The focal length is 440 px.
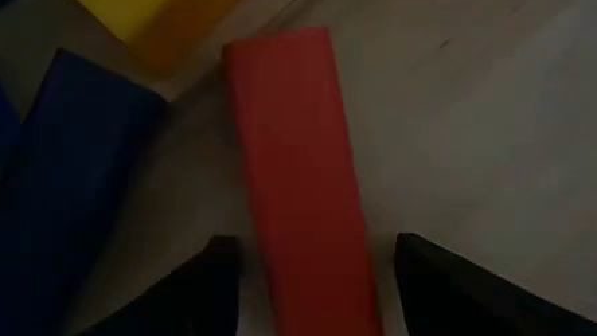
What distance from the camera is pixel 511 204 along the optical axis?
118 mm

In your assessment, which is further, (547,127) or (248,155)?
(547,127)

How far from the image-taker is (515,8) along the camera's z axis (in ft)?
0.376

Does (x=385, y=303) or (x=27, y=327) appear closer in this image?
(x=27, y=327)

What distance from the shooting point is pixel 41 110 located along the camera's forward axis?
0.090 metres

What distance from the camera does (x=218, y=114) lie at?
10.6 centimetres

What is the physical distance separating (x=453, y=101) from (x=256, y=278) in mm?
68

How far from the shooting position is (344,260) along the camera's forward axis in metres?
0.098

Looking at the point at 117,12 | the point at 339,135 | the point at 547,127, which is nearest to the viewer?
the point at 117,12

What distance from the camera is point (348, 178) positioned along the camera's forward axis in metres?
0.097

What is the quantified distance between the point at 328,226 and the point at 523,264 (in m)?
0.060

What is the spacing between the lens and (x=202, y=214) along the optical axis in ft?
0.353

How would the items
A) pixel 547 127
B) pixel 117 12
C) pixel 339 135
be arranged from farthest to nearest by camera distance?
1. pixel 547 127
2. pixel 339 135
3. pixel 117 12

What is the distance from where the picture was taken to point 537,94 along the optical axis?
117 mm

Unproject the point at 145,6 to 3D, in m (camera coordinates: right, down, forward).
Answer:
(-0.027, -0.028, 0.076)

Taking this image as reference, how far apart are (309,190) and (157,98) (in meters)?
0.039

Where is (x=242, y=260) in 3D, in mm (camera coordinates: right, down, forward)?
(-14, 23, 109)

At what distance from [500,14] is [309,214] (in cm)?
7.3

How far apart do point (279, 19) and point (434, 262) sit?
0.219ft

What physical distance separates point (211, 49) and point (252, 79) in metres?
0.019

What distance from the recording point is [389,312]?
0.376 feet

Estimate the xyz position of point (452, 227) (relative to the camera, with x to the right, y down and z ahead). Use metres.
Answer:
(0.040, 0.016, 0.116)

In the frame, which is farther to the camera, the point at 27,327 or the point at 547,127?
the point at 547,127
